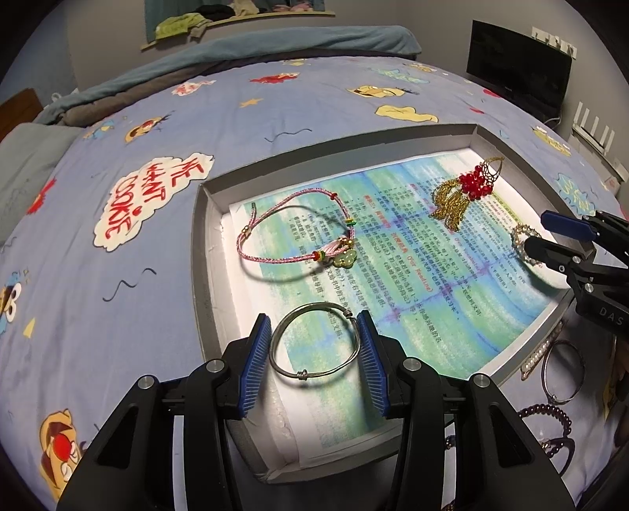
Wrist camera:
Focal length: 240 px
the spot at x=362, y=409 depth from viewpoint	98 mm
the spot at x=301, y=285 depth from viewpoint	143 mm
the spot at x=400, y=234 depth from viewpoint	162 mm
the spot at x=400, y=147 depth from viewpoint	201 mm
the spot at x=292, y=294 depth from viewpoint	139 mm
the spot at x=169, y=204 depth from viewpoint	198 mm
